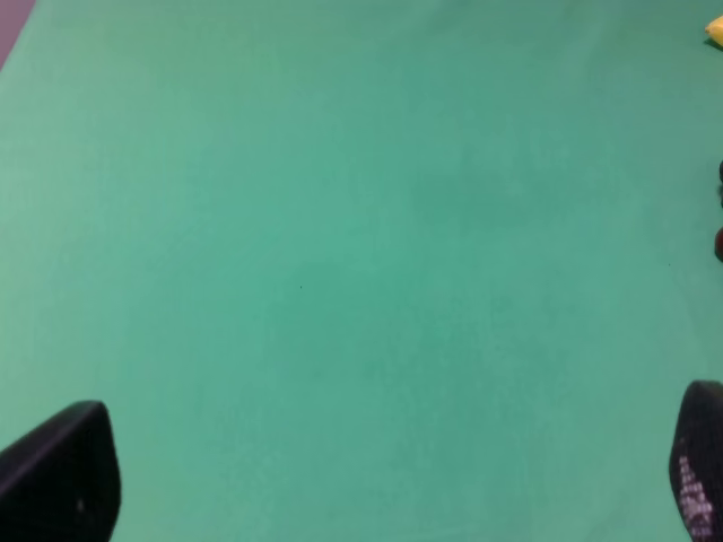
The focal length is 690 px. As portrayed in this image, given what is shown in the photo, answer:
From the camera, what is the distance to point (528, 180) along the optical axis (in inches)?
18.09

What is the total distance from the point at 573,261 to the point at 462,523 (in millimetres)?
176

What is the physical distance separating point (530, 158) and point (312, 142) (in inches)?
5.84

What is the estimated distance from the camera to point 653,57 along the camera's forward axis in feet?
1.74

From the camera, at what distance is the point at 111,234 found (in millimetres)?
411

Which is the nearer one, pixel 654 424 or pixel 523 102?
pixel 654 424

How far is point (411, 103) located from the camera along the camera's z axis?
488mm

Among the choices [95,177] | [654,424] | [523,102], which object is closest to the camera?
[654,424]

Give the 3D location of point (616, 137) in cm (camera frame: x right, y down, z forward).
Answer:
(17.9, -9.2, 48.6)

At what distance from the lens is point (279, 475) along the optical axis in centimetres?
34.6

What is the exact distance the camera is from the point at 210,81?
19.00 inches

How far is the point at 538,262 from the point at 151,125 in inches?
10.47

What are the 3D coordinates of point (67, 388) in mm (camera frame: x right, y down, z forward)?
(-153, 63, 360)

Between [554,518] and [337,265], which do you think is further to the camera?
[337,265]

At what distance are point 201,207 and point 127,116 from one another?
91mm

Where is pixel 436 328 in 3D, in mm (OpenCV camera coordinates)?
(44, 35, 396)

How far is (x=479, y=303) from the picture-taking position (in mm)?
408

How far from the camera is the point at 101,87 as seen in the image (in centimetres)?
47.1

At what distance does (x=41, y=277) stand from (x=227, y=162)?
0.13m

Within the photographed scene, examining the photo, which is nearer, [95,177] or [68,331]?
[68,331]

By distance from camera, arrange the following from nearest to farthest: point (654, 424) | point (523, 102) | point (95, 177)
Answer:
1. point (654, 424)
2. point (95, 177)
3. point (523, 102)

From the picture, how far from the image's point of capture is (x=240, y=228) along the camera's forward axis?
0.42 meters

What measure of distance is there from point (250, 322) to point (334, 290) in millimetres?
53
